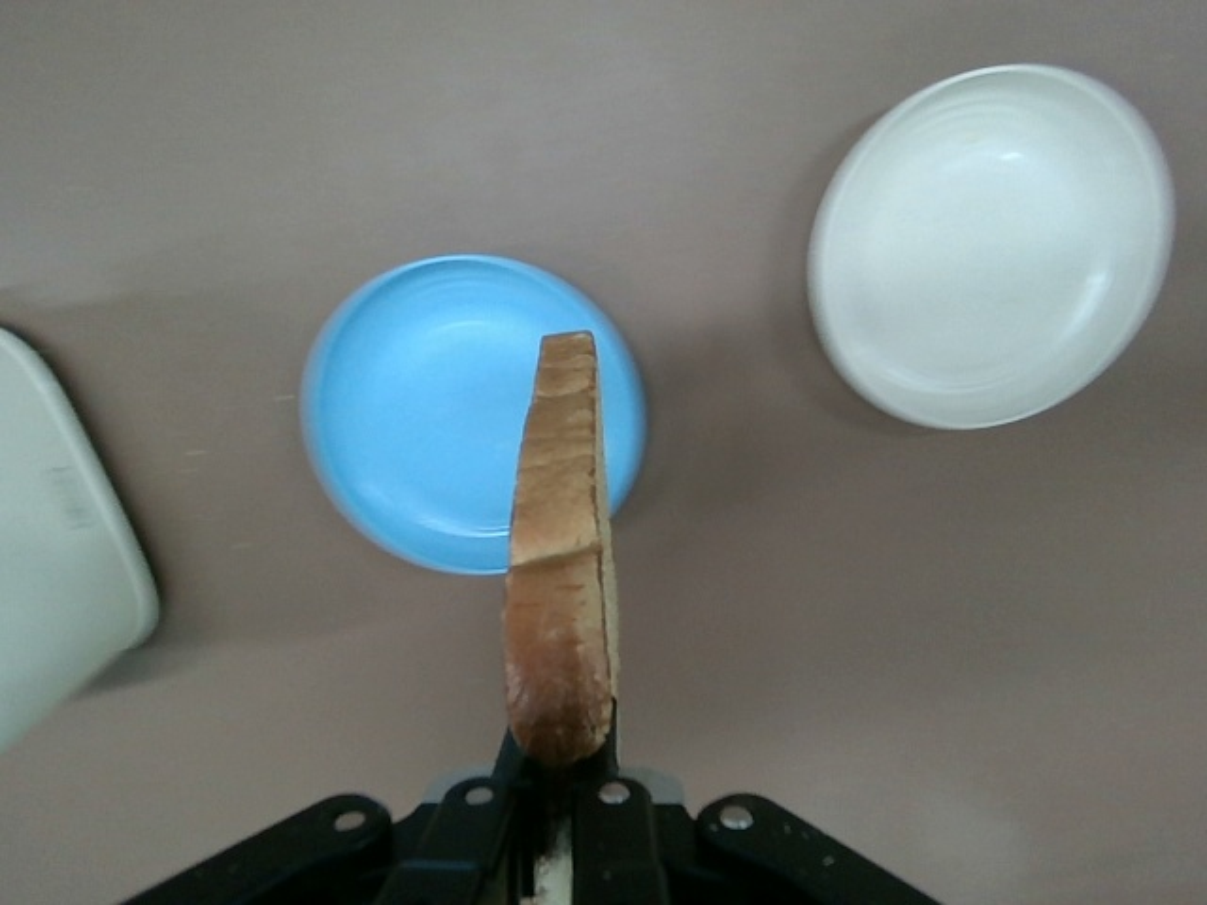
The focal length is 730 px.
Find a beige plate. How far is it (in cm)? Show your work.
Pixel: (991, 246)
Opposite edges: (810, 246), (1170, 246)
Apparent size = 1170 - 810 = 360 px
True size ≈ 20.4 cm
Depth = focal length · true size / apparent size = 730 · 20.4 / 360 = 41.4 cm
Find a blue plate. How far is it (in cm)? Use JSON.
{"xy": [425, 406], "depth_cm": 45.9}
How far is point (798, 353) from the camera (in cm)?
45.5
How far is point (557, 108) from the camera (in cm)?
41.0
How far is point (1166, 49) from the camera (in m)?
0.402
